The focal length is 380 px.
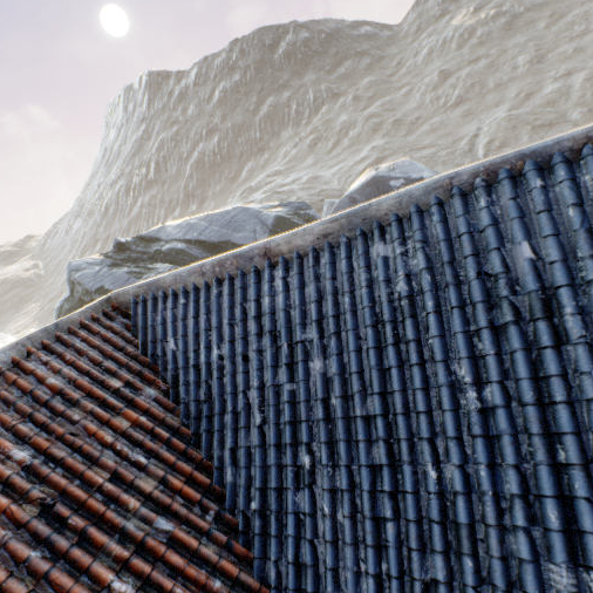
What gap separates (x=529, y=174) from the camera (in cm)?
306

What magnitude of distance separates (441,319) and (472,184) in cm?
119

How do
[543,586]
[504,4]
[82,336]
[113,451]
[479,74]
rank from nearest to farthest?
[543,586] < [113,451] < [82,336] < [479,74] < [504,4]

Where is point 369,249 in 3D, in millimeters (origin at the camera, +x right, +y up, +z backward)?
(710, 450, -3687)

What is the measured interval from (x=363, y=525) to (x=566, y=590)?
53.5 inches

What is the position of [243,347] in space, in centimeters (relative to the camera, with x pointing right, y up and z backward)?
(-59, -57, -412)

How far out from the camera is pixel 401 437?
119 inches

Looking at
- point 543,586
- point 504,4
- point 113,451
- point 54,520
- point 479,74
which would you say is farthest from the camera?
point 504,4

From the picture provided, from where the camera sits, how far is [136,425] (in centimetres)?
407

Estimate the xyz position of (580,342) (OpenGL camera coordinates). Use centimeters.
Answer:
(197, -33, -260)

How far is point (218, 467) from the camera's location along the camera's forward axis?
12.7ft

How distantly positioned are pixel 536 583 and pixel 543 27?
80.4m

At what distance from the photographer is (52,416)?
151 inches

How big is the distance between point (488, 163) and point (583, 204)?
767 mm

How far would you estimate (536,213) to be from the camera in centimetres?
297

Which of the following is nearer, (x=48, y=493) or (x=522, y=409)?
(x=522, y=409)

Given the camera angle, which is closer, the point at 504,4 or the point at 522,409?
the point at 522,409

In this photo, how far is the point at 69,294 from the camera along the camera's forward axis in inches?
845

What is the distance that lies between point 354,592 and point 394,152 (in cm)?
5026

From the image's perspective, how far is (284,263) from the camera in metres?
4.15

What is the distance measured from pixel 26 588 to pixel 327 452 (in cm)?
252

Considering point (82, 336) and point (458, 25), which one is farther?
point (458, 25)

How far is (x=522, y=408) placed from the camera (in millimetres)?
2692
